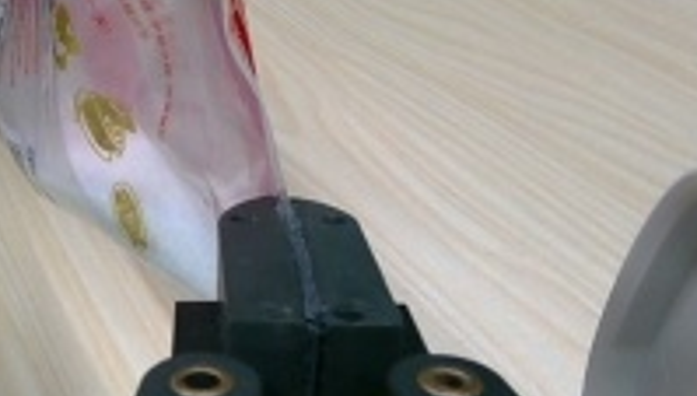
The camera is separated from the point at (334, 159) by 38 cm.
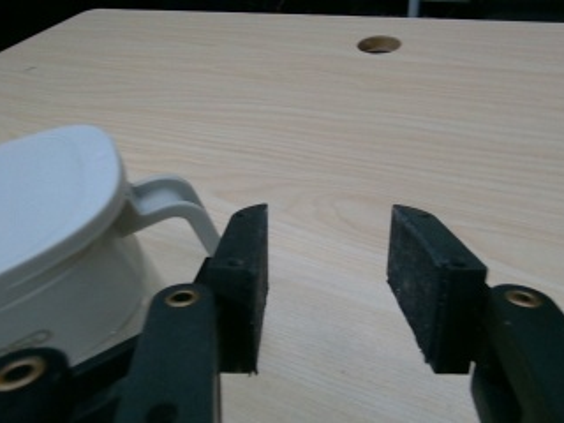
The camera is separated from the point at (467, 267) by 7 cm.
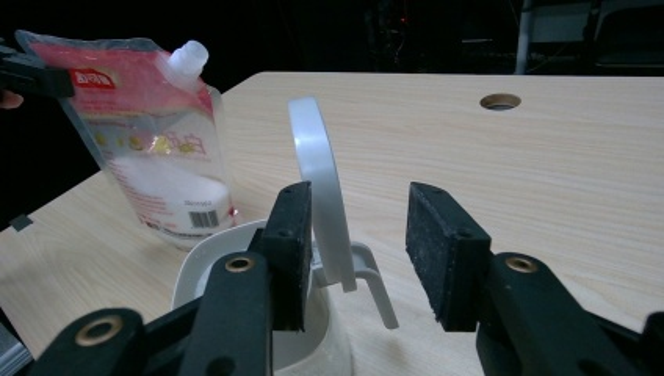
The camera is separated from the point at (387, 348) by 24 cm.
